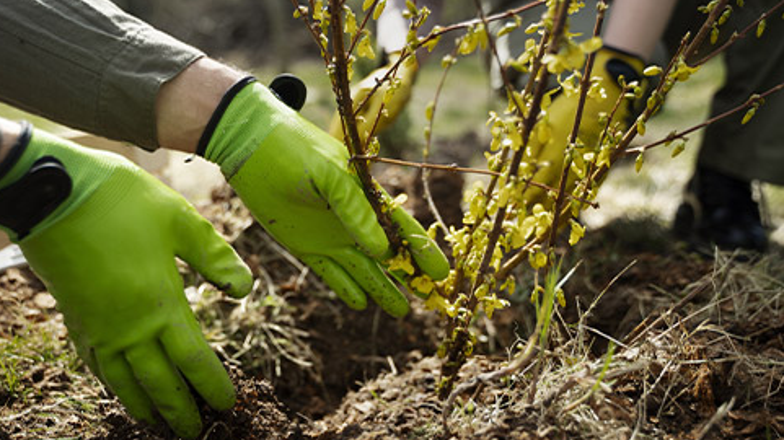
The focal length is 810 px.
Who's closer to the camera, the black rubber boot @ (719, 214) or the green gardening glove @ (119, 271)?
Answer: green gardening glove
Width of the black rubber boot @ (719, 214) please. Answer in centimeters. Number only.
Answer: 10.5
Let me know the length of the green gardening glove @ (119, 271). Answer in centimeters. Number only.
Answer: 25.9
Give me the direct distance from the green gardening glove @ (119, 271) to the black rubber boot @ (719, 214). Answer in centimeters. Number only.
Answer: 76.9
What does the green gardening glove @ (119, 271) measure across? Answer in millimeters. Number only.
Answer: 129
